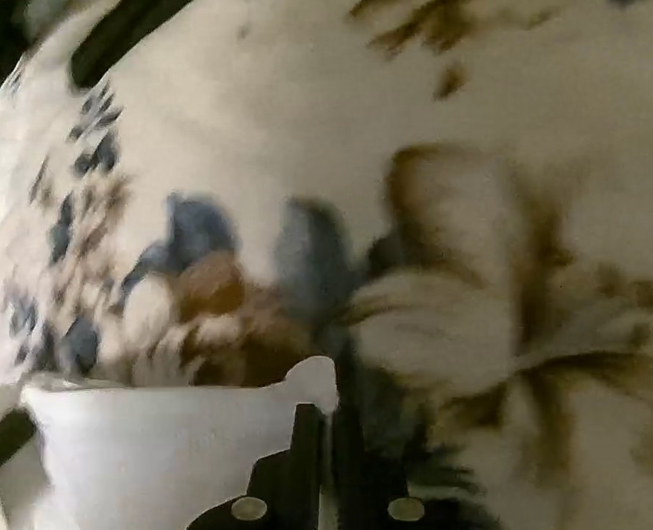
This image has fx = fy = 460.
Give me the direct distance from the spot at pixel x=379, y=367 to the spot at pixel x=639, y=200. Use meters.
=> approximately 0.100 meters
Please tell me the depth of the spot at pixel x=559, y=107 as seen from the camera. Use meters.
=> approximately 0.125 meters
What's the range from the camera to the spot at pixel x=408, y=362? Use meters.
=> approximately 0.144 meters
